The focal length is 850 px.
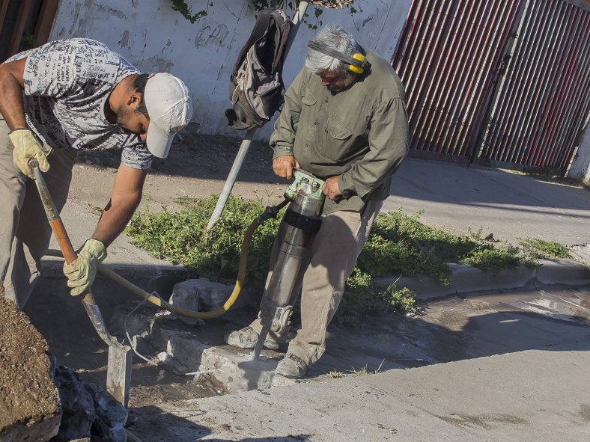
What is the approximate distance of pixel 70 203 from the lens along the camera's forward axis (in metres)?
5.90

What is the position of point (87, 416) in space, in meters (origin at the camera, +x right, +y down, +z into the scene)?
(-0.68, 0.64, 2.80)

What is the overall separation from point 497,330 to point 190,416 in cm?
365

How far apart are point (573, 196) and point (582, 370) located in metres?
8.13

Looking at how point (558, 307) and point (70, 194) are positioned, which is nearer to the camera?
point (70, 194)

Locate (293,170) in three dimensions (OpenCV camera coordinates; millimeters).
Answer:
(-6, -289, 4919)

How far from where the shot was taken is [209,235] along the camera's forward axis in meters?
5.82

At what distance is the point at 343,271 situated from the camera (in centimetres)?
482

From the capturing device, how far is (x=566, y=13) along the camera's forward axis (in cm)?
1333

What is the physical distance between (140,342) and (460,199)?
6146mm

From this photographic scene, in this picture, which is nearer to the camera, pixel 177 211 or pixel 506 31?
pixel 177 211

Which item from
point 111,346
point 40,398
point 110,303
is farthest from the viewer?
point 110,303

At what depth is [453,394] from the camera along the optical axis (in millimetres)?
4674

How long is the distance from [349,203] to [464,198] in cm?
594

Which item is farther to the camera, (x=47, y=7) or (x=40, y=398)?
(x=47, y=7)

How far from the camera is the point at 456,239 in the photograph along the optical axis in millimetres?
8048

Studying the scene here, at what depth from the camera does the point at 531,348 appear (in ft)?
20.7

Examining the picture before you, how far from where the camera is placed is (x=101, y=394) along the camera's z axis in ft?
10.0

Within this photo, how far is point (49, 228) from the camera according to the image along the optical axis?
4.24 meters

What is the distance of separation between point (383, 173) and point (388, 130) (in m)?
0.23

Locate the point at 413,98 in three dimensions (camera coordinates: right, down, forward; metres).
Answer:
(1.63, -1.69, 11.72)

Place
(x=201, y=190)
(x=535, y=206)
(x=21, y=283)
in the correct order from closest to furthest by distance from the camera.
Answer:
(x=21, y=283) → (x=201, y=190) → (x=535, y=206)

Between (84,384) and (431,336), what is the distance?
3660mm
